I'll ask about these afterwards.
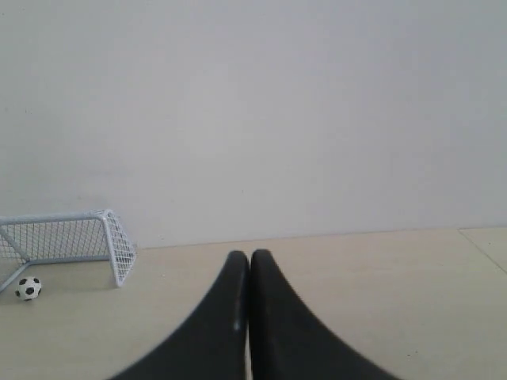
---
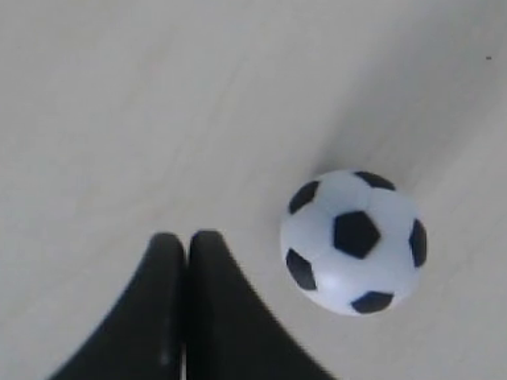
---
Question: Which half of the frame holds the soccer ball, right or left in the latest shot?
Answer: right

